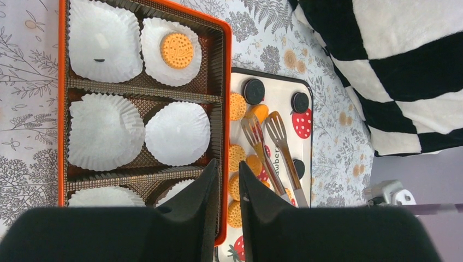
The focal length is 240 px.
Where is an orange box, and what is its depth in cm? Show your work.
Pixel: (137, 176)
Edge pixels: (58, 119), (229, 123)
Size in pixels = √((229 - 58)² + (123 - 119)²) = 171 px
True size ≈ 20.1 cm
Depth = focal length × true size / size in pixels = 240 × 20.1 / 171 = 28.2 cm
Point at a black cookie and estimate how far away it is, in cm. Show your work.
Pixel: (254, 89)
Edge pixels: (254, 78), (254, 104)
Size in pixels = 104 - 78 = 26 px
True size ≈ 4.5 cm
Depth = focal length × true size / size in pixels = 240 × 4.5 / 26 = 41.5 cm
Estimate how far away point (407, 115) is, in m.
0.566
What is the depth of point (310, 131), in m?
0.543
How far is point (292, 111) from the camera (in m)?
0.505
